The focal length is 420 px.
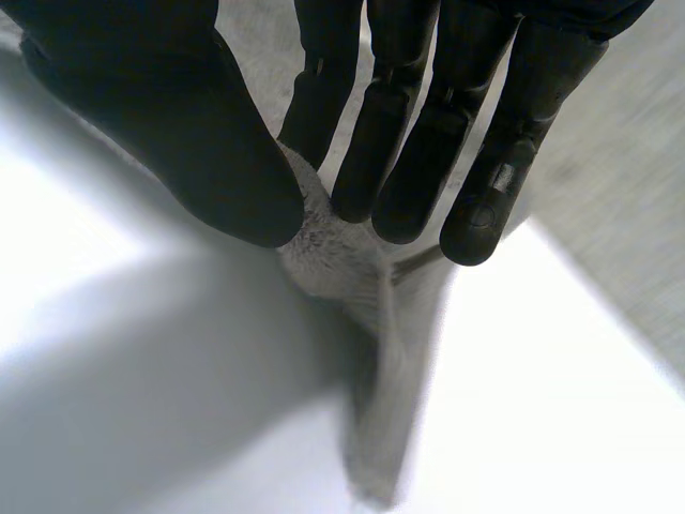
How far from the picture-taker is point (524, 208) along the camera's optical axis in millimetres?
582

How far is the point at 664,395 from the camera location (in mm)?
479

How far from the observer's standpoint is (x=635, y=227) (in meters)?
0.52

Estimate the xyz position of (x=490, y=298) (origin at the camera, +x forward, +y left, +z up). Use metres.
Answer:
(0.412, -0.148, -0.044)

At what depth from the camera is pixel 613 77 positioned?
0.50 m

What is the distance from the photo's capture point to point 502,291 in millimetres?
424

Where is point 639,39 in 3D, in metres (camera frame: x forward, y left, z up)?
(0.475, -0.342, 0.244)

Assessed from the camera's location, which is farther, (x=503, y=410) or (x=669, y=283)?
(x=669, y=283)

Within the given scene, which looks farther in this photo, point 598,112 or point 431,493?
point 598,112

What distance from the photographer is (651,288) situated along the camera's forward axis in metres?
0.52

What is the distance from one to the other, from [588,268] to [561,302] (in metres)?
0.12

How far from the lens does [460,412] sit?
33.6cm

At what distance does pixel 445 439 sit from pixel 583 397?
0.18m

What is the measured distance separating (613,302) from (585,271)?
0.05 m

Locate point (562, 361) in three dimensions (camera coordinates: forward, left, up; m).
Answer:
(0.418, -0.223, -0.108)

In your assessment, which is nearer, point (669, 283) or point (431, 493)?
point (431, 493)

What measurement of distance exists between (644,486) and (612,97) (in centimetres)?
42.1

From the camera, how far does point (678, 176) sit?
481 mm

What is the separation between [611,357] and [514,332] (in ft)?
0.51

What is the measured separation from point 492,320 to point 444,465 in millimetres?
145

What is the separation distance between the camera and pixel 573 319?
1.538 ft
